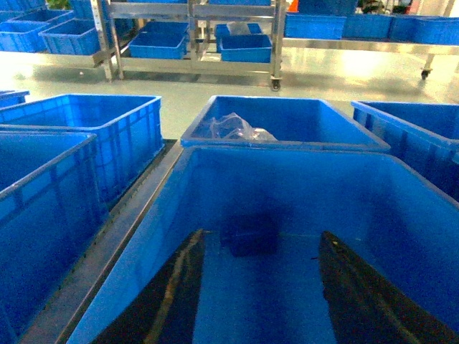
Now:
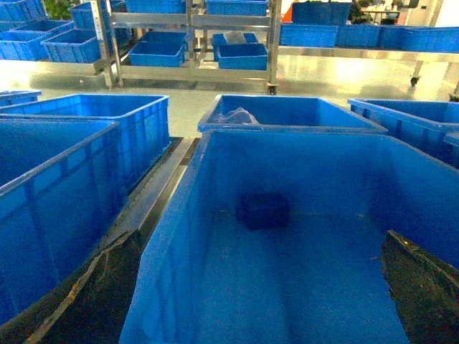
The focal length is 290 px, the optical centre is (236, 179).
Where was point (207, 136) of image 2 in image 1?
[188, 154]
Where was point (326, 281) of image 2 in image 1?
[313, 324]
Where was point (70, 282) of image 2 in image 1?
on the gripper
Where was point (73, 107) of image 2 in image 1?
[61, 108]
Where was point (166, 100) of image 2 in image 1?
[158, 101]
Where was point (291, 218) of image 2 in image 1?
[281, 242]
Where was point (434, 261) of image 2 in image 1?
on the gripper
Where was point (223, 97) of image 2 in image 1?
[218, 98]
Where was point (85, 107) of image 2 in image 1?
[75, 108]
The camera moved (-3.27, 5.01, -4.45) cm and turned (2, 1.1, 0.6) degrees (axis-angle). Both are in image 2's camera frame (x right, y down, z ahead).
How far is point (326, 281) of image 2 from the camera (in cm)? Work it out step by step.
In image 1: (313, 324)
Lens distortion: small
Without the rotation = (313, 324) rotated by (-2, -1.1, -0.6) degrees = (310, 335)
Parallax in y = 335 - 281 = 54 px
Pixels from centre = 335 - 179 = 156 px
Depth = (focal length * move down - pixels from centre * move ahead) / parallax = (290 * 5.01 - 156 * (-4.45)) / 54 = (1452.9 - (-694.2)) / 54 = 2147.1 / 54 = 39.8 cm
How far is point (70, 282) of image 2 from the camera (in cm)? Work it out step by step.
In image 1: it moves with the camera, so can't triangulate
Depth: about 7.3 cm
